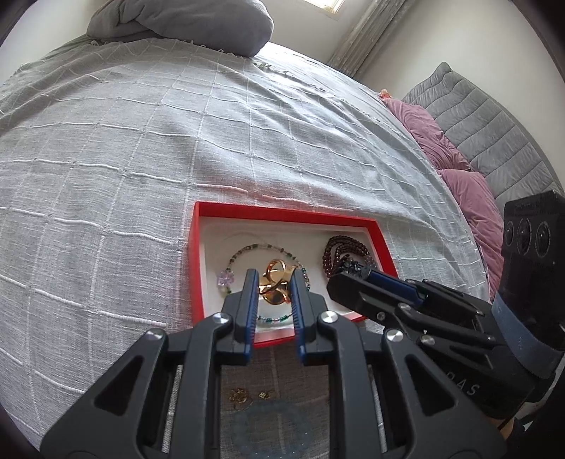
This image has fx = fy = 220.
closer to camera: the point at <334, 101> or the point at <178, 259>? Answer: Closer: the point at <178, 259>
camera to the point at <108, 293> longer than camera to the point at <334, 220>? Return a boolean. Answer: False
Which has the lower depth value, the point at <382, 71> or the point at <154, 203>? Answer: That would be the point at <154, 203>.
